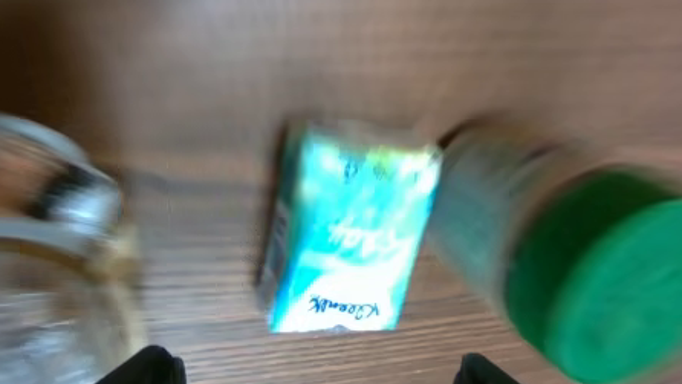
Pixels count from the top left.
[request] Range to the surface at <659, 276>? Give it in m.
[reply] 0.146
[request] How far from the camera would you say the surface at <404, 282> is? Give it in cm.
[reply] 18.5
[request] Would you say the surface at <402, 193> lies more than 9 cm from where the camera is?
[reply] Yes.
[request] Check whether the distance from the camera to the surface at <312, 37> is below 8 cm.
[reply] No.
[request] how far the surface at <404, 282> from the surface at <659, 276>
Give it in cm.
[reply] 7.9
